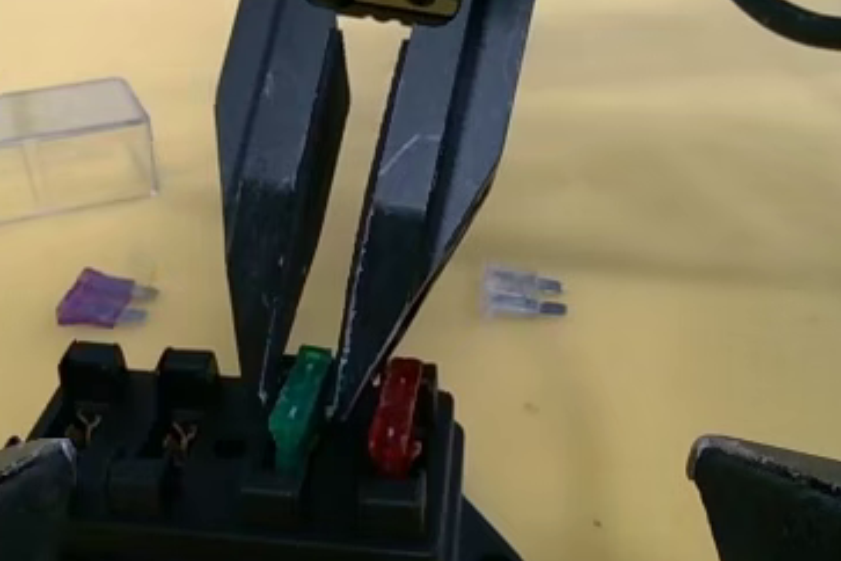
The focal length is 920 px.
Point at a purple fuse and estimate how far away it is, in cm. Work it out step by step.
Location: (100, 297)
Edges: (63, 297), (154, 297)
Size in pixels = 154 - 63 = 91 px
Real size: about 2.1 cm
Distance from the camera = focal length * real size / size in pixels = 920 * 2.1 / 91 = 21.2 cm
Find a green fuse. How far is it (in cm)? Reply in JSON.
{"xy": [295, 413], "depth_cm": 12.2}
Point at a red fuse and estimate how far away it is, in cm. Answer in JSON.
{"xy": [395, 446], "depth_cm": 11.6}
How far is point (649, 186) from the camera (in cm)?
23.7
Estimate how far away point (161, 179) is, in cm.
25.8
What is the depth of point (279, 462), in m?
0.12
